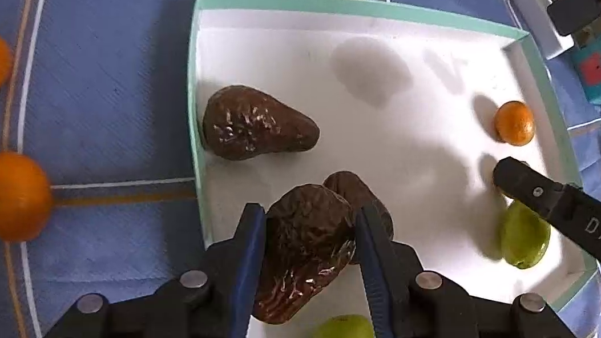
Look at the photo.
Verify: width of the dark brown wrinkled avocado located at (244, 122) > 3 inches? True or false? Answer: false
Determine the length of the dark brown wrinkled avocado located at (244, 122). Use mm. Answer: 48 millimetres
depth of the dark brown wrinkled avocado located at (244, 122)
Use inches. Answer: 5.9 inches
